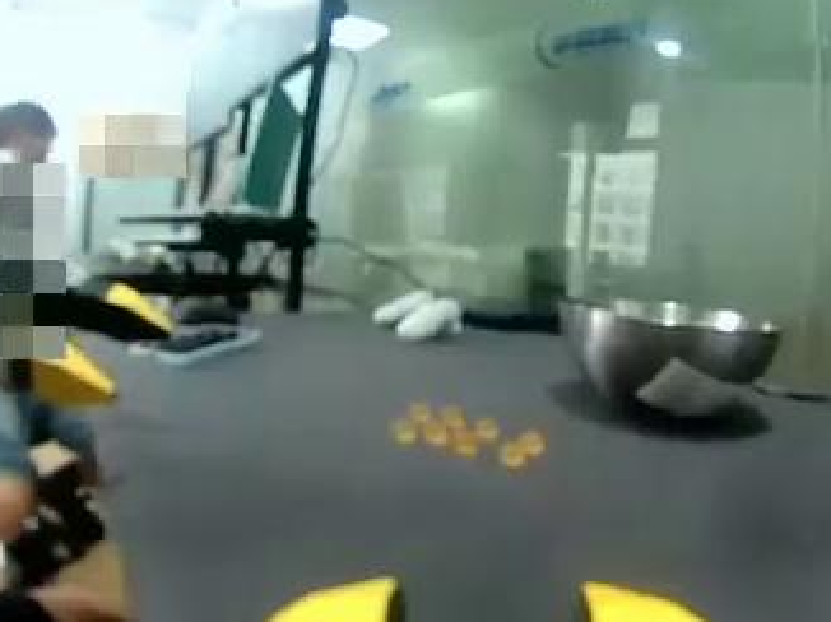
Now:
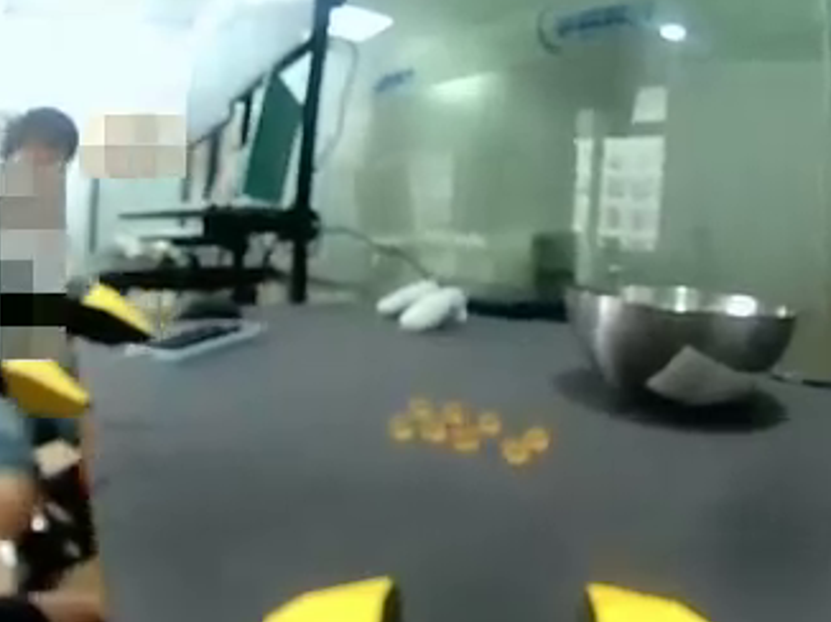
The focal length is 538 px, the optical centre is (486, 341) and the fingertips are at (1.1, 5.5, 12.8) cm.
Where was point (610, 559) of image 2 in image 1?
[605, 562]
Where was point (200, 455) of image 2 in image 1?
[212, 455]
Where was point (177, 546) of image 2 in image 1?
[186, 545]
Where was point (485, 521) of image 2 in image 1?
[488, 520]
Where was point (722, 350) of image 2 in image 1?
[708, 363]
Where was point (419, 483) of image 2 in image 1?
[419, 486]
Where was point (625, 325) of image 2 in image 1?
[617, 338]
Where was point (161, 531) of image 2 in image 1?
[170, 530]
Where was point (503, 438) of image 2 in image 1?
[500, 443]
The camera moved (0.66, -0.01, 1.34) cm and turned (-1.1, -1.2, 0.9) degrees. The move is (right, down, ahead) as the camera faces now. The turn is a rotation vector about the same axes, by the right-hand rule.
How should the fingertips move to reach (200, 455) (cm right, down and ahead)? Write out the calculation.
Match in image 1: (212, 455)
Lens distortion: too large to triangulate
Estimated depth ≈ 26.5 cm
Right of the camera ≈ -16.0 cm
Down from the camera ≈ 6.3 cm
From the fingertips = (right, down, depth) - fingertips = (-16.0, 6.3, 26.5) - (1.1, 5.5, 12.8) = (-17.1, 0.8, 13.7) cm
Would closing now pinch that exact spot? no
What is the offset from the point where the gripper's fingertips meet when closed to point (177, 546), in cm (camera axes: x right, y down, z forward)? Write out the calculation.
Match in image 1: (186, 545)
Lens distortion: too large to triangulate
Estimated depth ≈ 17.9 cm
Right of the camera ≈ -12.5 cm
Down from the camera ≈ 8.3 cm
From the fingertips = (right, down, depth) - fingertips = (-12.5, 8.3, 17.9) - (1.1, 5.5, 12.8) = (-13.6, 2.8, 5.1) cm
Would closing now pinch that exact spot? no
